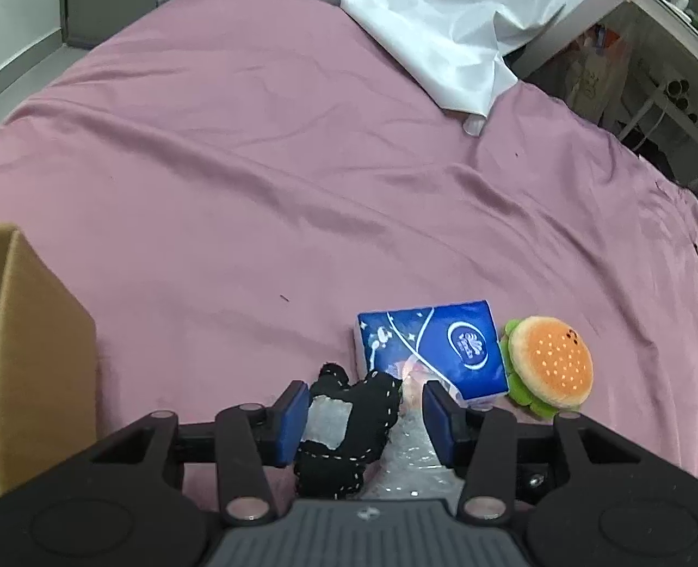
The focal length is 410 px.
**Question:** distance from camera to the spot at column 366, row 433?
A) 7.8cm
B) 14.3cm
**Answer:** B)

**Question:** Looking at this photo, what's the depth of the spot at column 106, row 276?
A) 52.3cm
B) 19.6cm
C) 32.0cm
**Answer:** B)

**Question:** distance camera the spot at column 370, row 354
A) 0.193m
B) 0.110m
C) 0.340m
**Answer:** A)

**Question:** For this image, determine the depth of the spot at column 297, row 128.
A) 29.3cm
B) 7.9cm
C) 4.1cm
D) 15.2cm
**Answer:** A)

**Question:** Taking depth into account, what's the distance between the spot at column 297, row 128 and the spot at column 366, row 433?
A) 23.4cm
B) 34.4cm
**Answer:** A)

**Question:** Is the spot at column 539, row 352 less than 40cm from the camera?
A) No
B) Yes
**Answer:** B)

